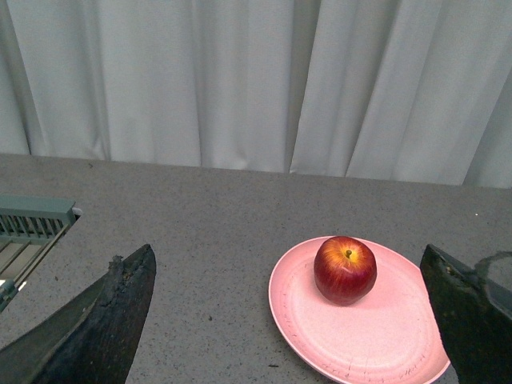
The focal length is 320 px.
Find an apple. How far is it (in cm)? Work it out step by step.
Position in the image: (344, 266)
Endpoints: (345, 236), (345, 305)
Span in pixels = 305 - 236 = 69 px
Actual span ~ 8.5 cm
Distance from the camera = focal length * actual span / span in pixels = 320 * 8.5 / 69 = 39.4 cm
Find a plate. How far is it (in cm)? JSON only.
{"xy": [381, 339], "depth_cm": 37.6}
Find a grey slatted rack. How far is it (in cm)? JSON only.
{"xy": [33, 222], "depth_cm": 56.4}
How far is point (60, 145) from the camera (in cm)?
70.3
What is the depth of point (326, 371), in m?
0.33
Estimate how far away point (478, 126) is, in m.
0.64
